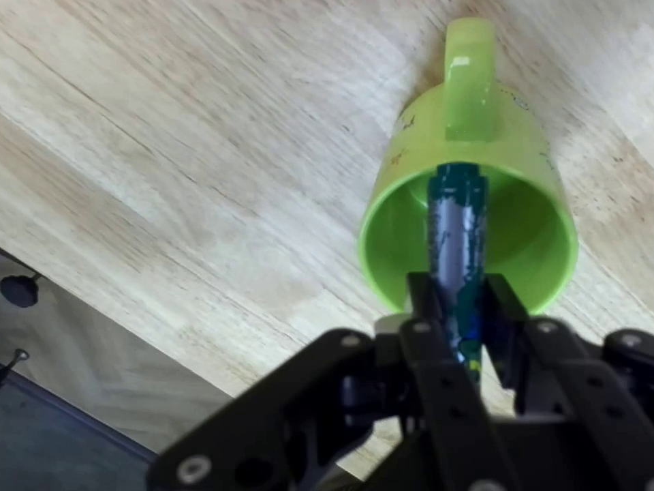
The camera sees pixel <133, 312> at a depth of 42.2 centimetres.
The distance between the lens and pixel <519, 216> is 25.4 centimetres.
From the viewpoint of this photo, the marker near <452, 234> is 15.6 centimetres away.
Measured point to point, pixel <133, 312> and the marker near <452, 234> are 33.6 centimetres apart.
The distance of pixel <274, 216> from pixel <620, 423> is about 26.4 centimetres.
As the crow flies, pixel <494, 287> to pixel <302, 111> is 16.7 centimetres.
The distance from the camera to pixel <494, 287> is 15.2 centimetres.
